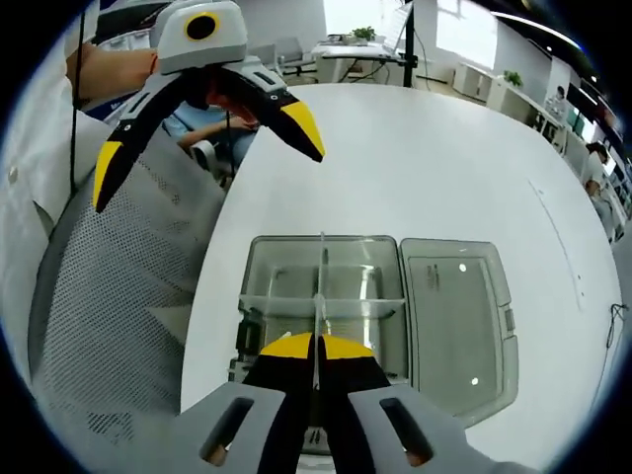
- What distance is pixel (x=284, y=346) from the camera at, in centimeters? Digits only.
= 9.1
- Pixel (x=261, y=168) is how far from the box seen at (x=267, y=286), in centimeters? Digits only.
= 19.1
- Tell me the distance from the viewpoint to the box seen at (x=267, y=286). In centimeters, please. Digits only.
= 18.7
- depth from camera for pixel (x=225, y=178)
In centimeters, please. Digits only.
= 99.0
